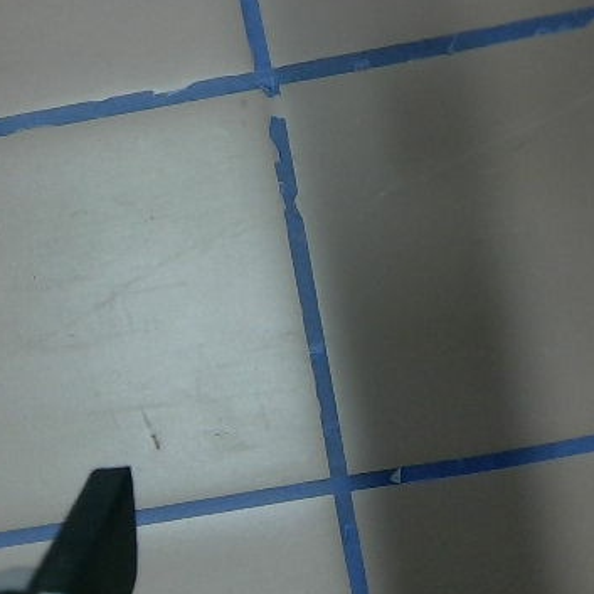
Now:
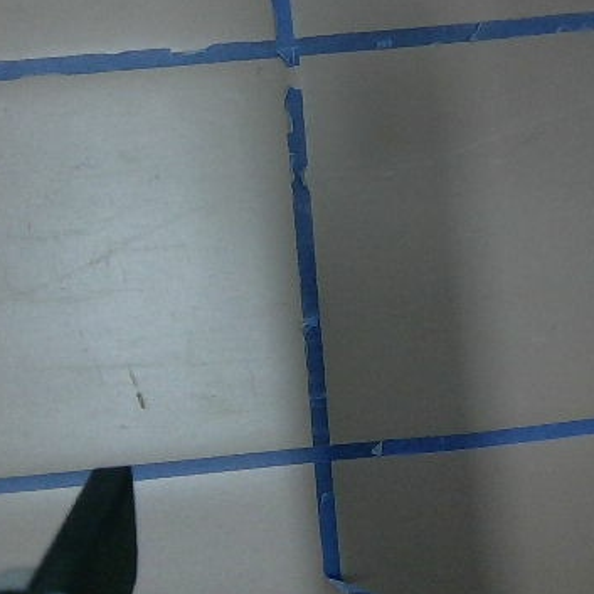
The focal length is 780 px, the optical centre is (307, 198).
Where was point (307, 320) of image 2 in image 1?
[312, 348]
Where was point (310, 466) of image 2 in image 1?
[329, 499]
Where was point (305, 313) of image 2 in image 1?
[310, 341]
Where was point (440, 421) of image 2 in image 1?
[459, 442]
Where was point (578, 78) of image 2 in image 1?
[563, 80]
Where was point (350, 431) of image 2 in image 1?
[367, 460]
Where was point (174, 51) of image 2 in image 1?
[156, 92]
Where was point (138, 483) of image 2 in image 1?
[158, 524]
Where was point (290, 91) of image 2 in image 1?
[273, 121]
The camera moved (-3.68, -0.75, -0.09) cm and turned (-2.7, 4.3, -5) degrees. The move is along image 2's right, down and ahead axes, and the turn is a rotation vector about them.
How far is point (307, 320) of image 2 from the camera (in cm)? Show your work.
In image 1: (312, 348)
Lens distortion: small
With the camera's turn undone = (312, 348) rotated by (2.7, -4.3, 5) degrees = (242, 308)
Parallax in x = 242 − 307 = -65 px
Pixels from centre = 242 − 307 = -65 px
Depth = (focal length × move right − pixels from centre × move ahead) / parallax = (780 × (-3.68) − (-65) × (-0.09)) / (-65) = (-2870.4 − 5.85) / (-65) = -2876.25 / (-65) = 44.2 cm
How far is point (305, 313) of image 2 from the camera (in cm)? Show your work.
In image 1: (310, 341)
Lens distortion: small
With the camera's turn undone = (310, 341) rotated by (2.7, -4.3, 5) degrees = (241, 301)
Parallax in x = 241 − 305 = -64 px
Pixels from centre = 241 − 307 = -66 px
Depth = (focal length × move right − pixels from centre × move ahead) / parallax = (780 × (-3.68) − (-66) × (-0.09)) / (-64) = (-2870.4 − 5.94) / (-64) = -2876.34 / (-64) = 44.9 cm
